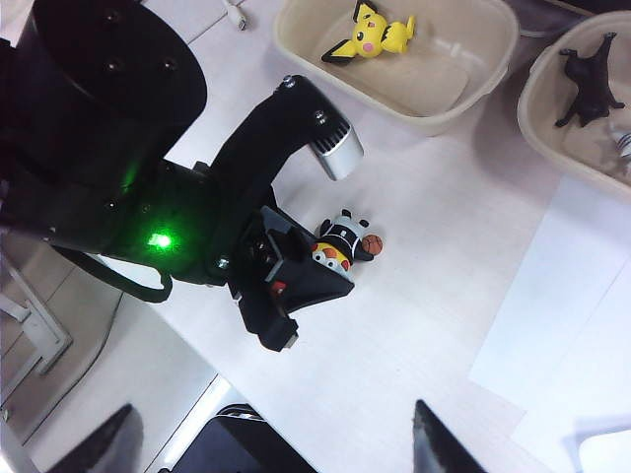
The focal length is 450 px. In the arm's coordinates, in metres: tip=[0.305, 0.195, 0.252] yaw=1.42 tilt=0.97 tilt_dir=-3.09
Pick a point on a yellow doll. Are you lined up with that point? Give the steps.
Yellow doll: at (373, 36)
Spot straight below the gripper: (407, 419)
Gap right in the picture ≈ -0.008 m
Gap up in the picture ≈ 0.286 m
Picture right, in the arm's axes = (cos(yaw), sin(yaw)) = (cos(1.42), sin(1.42)) = (0.150, 0.989)
Picture up, in the arm's axes = (-sin(yaw), cos(yaw)) = (-0.989, 0.150)
Move = gap right * picture right + gap up * picture up = -0.008 * (0.150, 0.989) + 0.286 * (-0.989, 0.150) = (-0.284, 0.035) m
Goal = tip + move = (0.305, 0.195) + (-0.284, 0.035) = (0.021, 0.230) m
Length of the move = sqrt((-0.284)^2 + 0.035^2) = 0.286 m
Lined up (within 0.02 m)? 0.286 >= 0.02, so no
